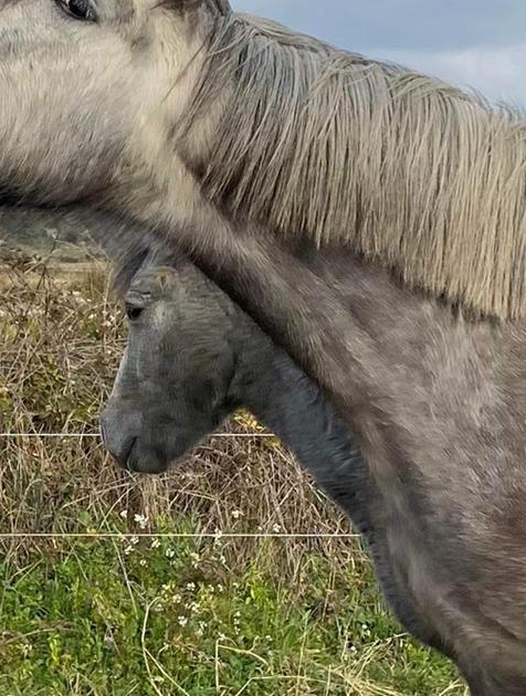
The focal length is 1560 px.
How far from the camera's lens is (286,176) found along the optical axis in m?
2.99

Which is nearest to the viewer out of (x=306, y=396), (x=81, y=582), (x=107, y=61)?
(x=107, y=61)

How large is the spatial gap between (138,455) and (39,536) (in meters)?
2.48

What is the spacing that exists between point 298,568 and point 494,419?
4147mm

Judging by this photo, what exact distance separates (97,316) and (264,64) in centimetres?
446

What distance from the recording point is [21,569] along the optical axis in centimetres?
692

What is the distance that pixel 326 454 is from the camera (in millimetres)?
3943

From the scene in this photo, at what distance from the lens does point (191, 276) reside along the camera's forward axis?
14.6 feet

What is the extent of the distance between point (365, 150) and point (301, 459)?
1.30 meters

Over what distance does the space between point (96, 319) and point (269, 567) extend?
1437mm

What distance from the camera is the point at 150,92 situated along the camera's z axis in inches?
117

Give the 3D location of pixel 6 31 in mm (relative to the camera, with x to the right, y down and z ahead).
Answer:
(-466, -577, 2908)

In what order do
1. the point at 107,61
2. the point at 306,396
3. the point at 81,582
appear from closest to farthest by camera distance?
1. the point at 107,61
2. the point at 306,396
3. the point at 81,582

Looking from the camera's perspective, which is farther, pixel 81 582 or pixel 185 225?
pixel 81 582

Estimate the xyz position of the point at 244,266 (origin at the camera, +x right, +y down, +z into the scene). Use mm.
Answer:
(-35, -159, 3080)

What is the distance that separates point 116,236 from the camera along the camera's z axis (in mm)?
3214

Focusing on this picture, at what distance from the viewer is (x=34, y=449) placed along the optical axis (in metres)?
7.06

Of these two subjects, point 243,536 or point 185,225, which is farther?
point 243,536

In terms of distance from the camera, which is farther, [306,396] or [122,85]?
[306,396]

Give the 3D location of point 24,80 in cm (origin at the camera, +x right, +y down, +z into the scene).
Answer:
(-43, -49, 290)

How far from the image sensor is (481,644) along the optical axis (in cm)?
301

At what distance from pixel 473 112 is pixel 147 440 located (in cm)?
174

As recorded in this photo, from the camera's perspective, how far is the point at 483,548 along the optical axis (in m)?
2.90
